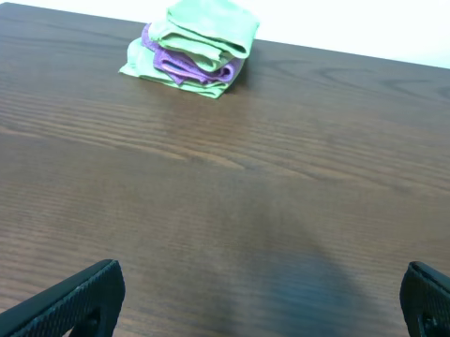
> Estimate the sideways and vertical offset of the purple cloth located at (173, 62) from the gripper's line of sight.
Left 10.9 cm and up 2.5 cm.
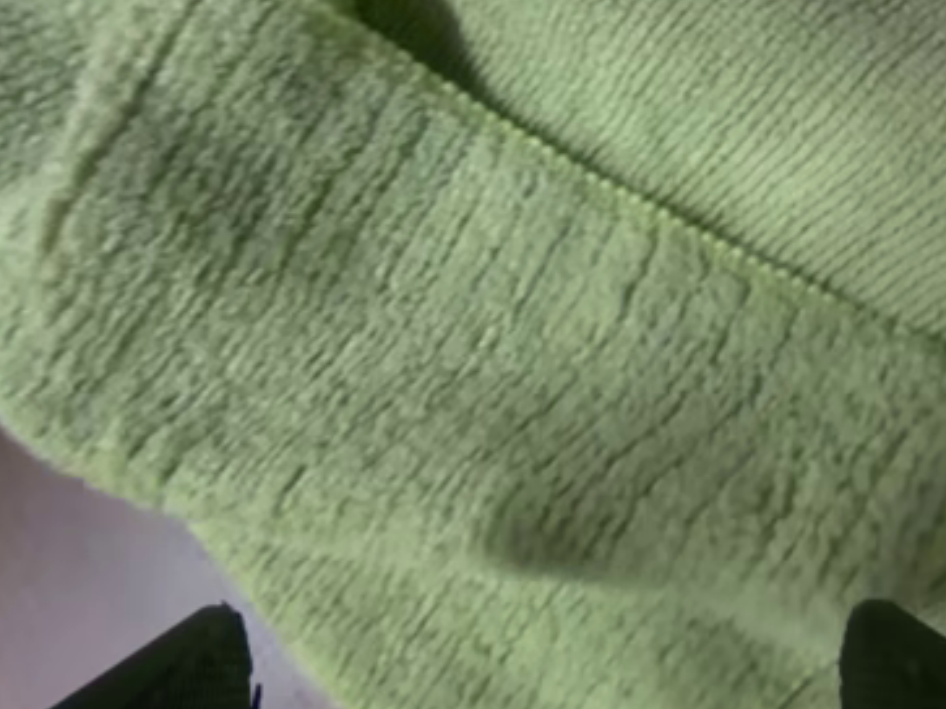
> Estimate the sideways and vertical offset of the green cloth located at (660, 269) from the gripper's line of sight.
Right 1.8 cm and up 3.2 cm.
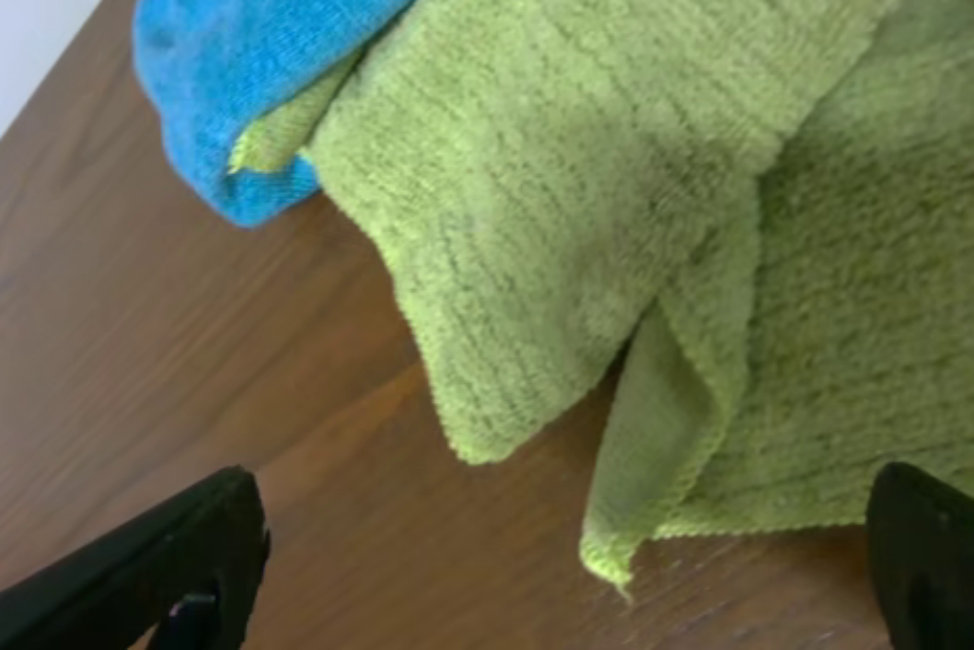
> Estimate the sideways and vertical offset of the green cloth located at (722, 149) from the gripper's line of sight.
Right 3.2 cm and up 3.8 cm.
